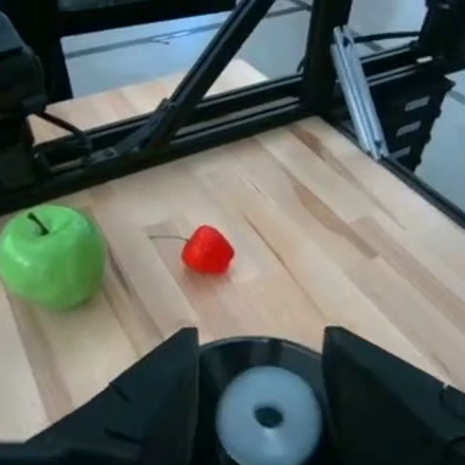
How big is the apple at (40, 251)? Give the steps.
True size ≈ 7.7 cm
Edges: (0, 238), (102, 272)
Size in the image = √((102 - 0)² + (272 - 238)²) = 108 px
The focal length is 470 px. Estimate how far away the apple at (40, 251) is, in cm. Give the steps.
Depth = focal length · true size / size in the image = 470 · 7.7 / 108 = 33.5 cm
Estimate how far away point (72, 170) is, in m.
0.470
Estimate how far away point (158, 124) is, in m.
0.475
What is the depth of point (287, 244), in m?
0.432
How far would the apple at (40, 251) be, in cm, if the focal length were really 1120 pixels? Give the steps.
Depth = focal length · true size / size in the image = 1120 · 7.7 / 108 = 79.9 cm
